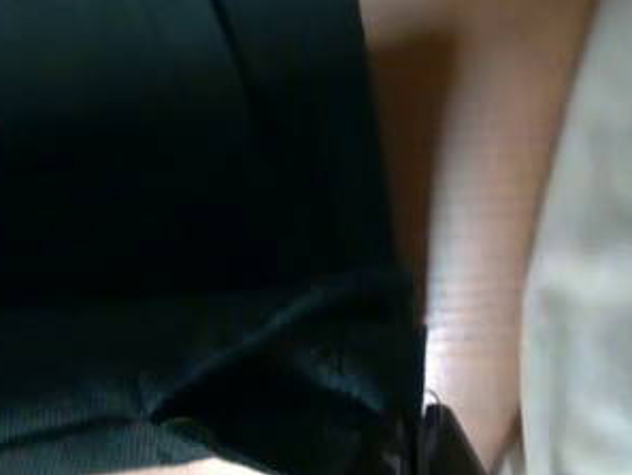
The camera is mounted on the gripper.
Input: From the viewpoint of this shot, is point column 381, row 56 under 4 inches away? (yes/no)
Output: no
Input: Along the viewing direction, how far away is point column 37, row 412? Use a full sentence.
Output: From the viewpoint of this photo, point column 37, row 412 is 8.0 inches away.
Input: Could you work out the distance between point column 290, row 148 and point column 47, row 69? Use a full sentence.
Output: Point column 290, row 148 and point column 47, row 69 sit about 2.2 inches from each other.
Input: how far is point column 37, row 412 from point column 11, row 148 in real life
Use a full sentence.
Output: The estimated distance from point column 37, row 412 to point column 11, row 148 is 3.0 inches.
Input: Please report the distance between the lens and point column 130, row 26. Use a full sentence.
Output: From where the picture was taken, point column 130, row 26 is about 5.9 inches away.
Input: Camera-to-point column 47, row 69 range? Use a full sentence.
Output: From the viewpoint of this photo, point column 47, row 69 is 6.2 inches away.
